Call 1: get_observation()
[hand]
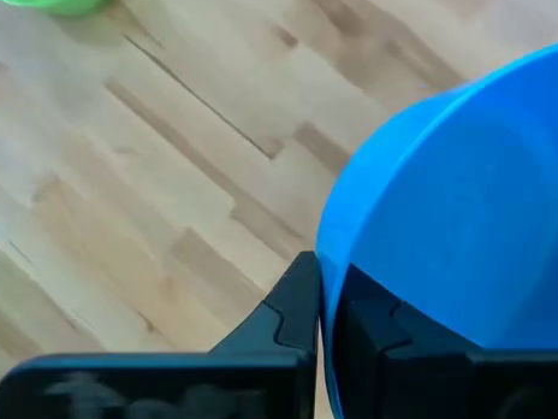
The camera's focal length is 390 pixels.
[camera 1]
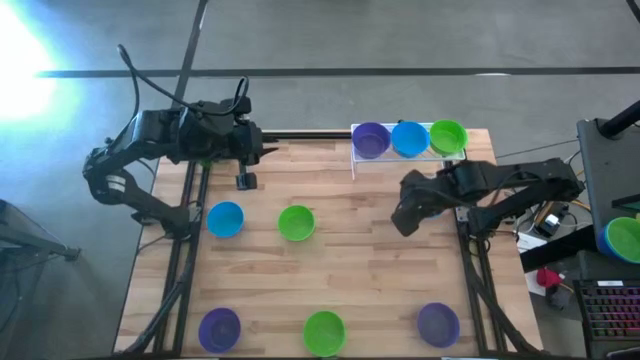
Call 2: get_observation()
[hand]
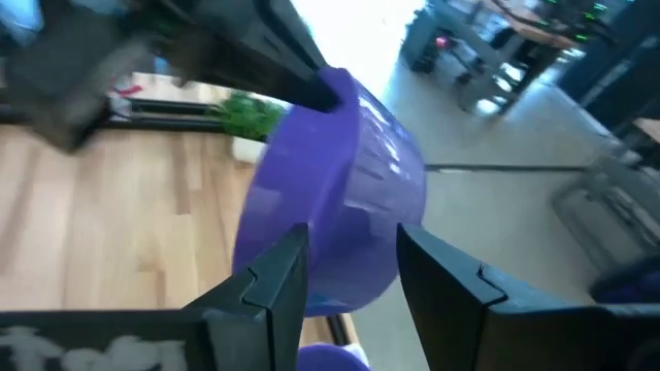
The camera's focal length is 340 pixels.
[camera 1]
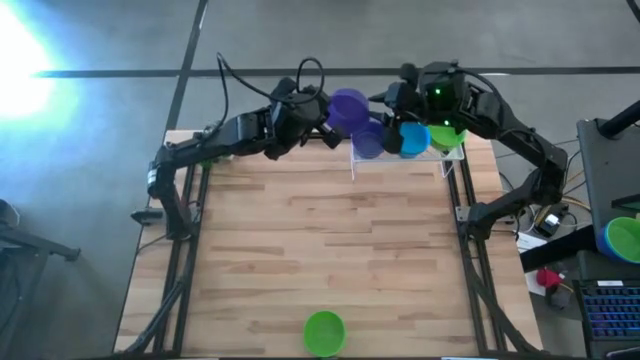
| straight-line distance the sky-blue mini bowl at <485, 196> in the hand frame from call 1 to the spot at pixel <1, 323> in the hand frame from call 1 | 41.7 centimetres |
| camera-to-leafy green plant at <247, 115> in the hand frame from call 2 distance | 60.2 centimetres |
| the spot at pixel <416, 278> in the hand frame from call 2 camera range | 9.0 centimetres |
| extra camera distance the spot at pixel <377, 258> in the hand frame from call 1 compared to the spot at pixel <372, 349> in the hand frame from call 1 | 6.5 centimetres |
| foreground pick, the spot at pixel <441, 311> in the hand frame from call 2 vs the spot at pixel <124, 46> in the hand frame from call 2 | the spot at pixel <441, 311> in the hand frame from call 2 |
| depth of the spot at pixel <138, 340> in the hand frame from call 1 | 34.7 centimetres |
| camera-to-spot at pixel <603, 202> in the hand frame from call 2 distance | 250.2 centimetres |
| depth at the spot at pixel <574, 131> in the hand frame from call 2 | 395.4 centimetres |
